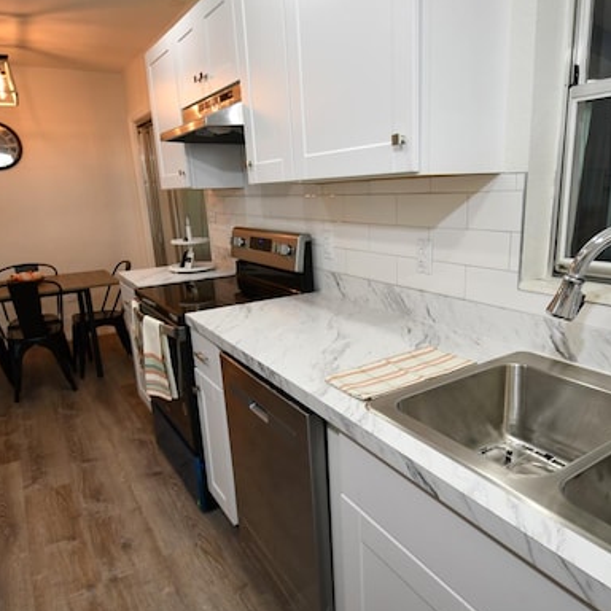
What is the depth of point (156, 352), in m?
2.15
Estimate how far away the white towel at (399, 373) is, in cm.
127.5
